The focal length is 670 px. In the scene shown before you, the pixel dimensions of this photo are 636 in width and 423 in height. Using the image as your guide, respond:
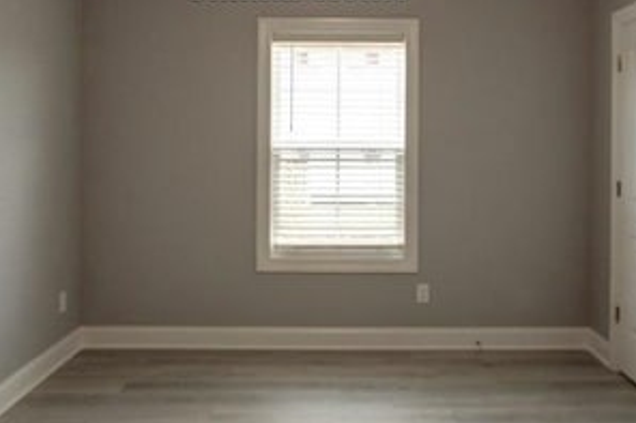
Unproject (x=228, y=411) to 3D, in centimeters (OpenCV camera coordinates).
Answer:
(-44, 100, 352)

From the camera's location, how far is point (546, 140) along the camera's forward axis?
438 cm

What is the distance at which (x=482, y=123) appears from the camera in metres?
4.37

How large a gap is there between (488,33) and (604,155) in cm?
108

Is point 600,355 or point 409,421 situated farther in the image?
point 600,355

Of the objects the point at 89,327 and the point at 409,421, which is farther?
the point at 89,327

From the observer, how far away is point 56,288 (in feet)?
13.8

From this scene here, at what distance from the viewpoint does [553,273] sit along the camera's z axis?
14.6 ft

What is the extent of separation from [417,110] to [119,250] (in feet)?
7.12

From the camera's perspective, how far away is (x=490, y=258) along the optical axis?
4455 mm

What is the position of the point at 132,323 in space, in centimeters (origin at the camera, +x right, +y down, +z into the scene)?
(-121, 72, 455)

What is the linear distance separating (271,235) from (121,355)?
1.20m

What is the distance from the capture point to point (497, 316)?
448 cm

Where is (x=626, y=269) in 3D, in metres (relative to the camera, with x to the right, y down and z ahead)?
(1.81, 0.33, 3.91)

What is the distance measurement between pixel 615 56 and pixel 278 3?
2136mm

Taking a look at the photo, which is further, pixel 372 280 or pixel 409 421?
pixel 372 280

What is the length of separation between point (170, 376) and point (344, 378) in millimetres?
1009

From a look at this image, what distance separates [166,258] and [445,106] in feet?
6.89

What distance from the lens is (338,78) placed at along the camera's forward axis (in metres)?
4.36

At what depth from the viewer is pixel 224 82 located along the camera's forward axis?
14.3 feet

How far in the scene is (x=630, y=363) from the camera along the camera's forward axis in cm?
389
